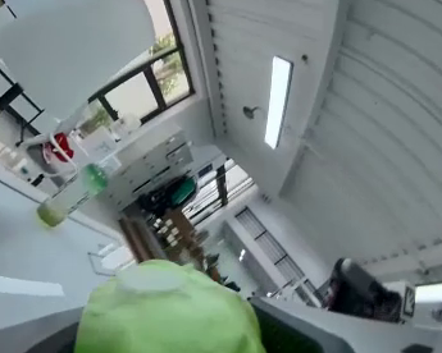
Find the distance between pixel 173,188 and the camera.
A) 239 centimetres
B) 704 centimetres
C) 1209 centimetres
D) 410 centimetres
D
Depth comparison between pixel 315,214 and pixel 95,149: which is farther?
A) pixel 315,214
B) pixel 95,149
A
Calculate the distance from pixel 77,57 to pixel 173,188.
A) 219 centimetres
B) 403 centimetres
B
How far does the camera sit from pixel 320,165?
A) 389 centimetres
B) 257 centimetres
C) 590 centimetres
B
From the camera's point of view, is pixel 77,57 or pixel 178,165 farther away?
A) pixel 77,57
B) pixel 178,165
B
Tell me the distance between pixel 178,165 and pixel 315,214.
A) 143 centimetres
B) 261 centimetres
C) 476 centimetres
B
